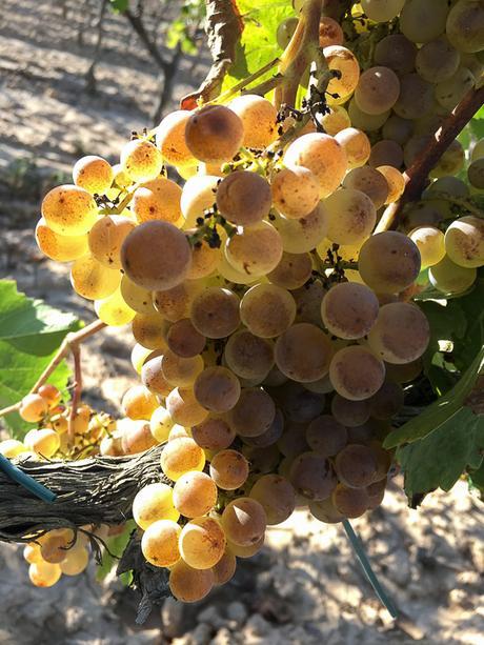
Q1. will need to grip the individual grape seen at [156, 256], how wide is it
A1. approximately 0.016 m

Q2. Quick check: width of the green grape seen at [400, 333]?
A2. approximately 0.015 m

